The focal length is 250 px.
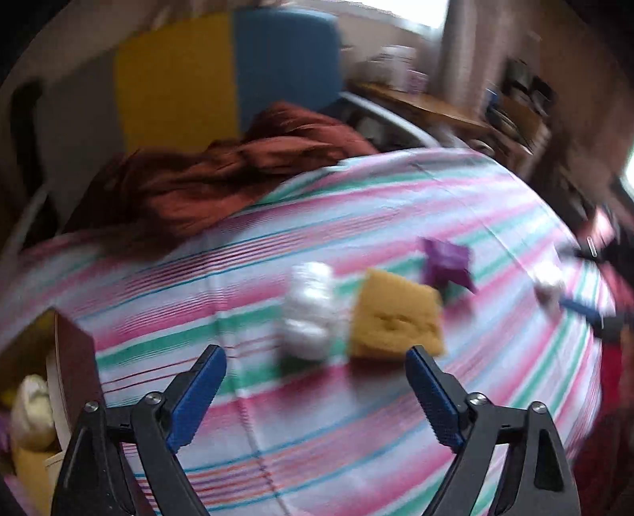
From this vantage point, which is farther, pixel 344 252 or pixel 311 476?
pixel 344 252

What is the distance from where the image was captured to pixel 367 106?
2.245ft

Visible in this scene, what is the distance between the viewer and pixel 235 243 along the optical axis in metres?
0.234

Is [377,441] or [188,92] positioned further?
[188,92]

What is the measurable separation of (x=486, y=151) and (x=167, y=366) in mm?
1176

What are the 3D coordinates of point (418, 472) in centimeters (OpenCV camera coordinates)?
(7.2, 14.6, 11.0)

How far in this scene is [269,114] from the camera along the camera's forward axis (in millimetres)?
479

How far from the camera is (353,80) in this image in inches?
38.08

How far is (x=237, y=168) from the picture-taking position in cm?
26.5

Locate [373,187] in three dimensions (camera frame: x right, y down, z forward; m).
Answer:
(0.077, -0.097, 0.321)

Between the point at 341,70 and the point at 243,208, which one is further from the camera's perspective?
the point at 341,70

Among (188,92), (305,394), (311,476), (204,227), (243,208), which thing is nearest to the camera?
(311,476)

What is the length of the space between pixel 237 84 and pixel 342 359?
0.796 metres

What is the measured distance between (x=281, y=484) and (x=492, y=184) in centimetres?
58.1

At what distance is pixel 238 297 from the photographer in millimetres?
195

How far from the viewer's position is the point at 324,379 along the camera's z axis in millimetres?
158

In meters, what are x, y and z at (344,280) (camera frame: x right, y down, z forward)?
(0.024, 0.020, 0.218)

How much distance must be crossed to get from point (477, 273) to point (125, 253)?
0.404m

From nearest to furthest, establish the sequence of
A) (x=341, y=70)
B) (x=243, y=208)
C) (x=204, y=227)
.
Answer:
(x=204, y=227)
(x=243, y=208)
(x=341, y=70)

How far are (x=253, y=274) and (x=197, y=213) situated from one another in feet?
0.277

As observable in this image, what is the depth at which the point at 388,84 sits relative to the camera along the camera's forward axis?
2.975 ft

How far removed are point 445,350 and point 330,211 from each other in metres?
0.190

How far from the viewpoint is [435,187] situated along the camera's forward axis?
0.351 metres
